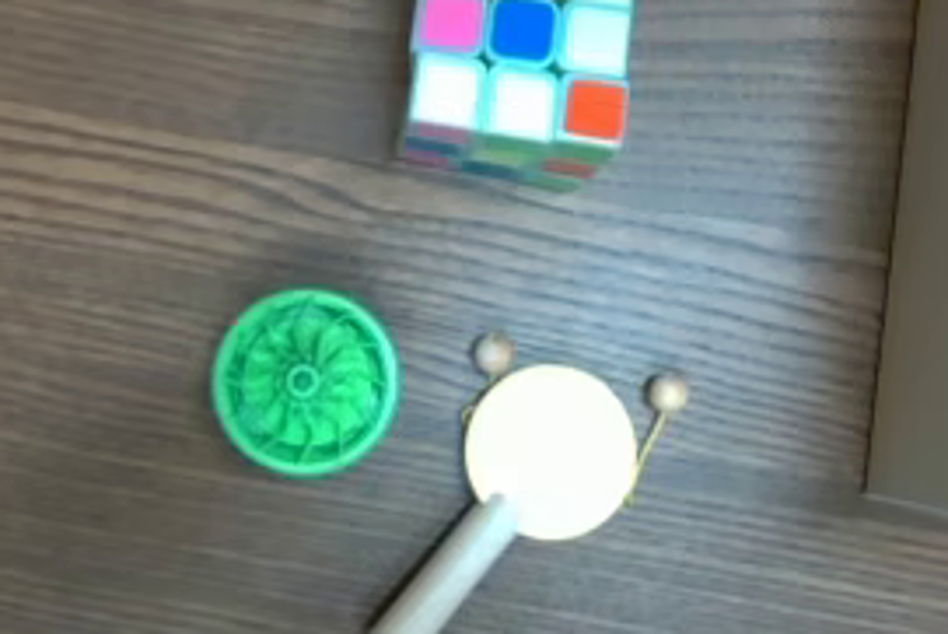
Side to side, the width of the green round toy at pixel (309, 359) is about 2.0 inches.
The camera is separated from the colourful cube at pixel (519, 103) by 11.4 inches.
